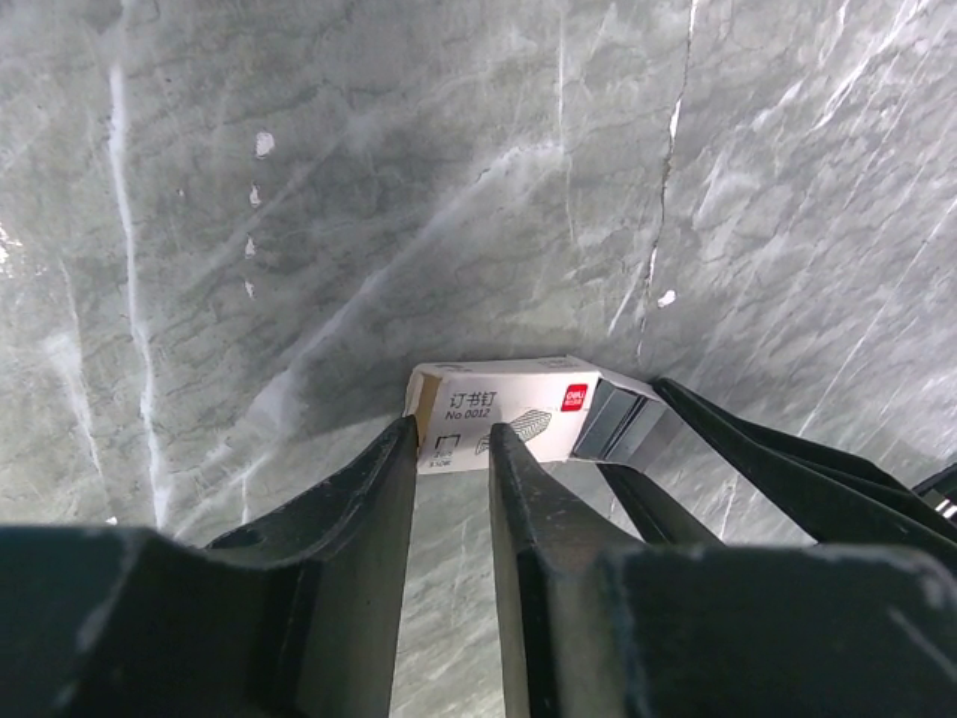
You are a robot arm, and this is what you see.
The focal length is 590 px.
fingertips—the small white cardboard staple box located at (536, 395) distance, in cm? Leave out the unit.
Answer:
2.5
